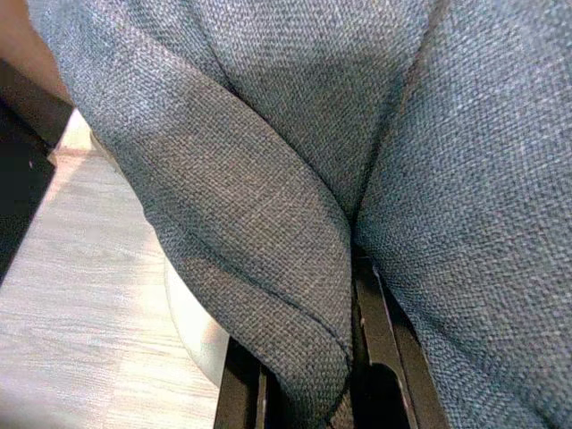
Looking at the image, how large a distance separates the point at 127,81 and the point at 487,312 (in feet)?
0.257

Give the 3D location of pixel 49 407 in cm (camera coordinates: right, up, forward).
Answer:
(-39.2, -31.4, 58.2)

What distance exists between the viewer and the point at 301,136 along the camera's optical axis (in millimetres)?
75

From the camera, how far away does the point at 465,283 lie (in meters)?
0.064

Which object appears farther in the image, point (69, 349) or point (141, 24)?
point (69, 349)

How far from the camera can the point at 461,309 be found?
2.56 inches

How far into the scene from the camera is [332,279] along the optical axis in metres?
0.069

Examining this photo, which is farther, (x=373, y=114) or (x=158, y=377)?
(x=158, y=377)

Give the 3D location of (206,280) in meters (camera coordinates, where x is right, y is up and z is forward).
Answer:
(-0.016, -0.012, 0.067)

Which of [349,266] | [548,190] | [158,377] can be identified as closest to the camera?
[548,190]

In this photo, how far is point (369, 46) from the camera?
0.062m

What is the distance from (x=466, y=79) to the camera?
0.189 ft

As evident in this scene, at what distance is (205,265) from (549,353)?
0.059 m

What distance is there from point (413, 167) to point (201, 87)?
42 millimetres

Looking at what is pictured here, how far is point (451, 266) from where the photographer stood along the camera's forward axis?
0.065m

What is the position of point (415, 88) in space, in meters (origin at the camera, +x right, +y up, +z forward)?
(0.022, 0.022, 0.063)

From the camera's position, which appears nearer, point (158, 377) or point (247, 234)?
point (247, 234)

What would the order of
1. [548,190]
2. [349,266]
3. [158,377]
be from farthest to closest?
[158,377], [349,266], [548,190]

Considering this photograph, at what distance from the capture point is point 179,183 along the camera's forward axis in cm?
6.6

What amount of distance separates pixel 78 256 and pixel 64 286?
0.057 meters

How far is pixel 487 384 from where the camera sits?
6.6cm

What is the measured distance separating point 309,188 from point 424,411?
44 mm

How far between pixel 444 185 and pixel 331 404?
44 mm
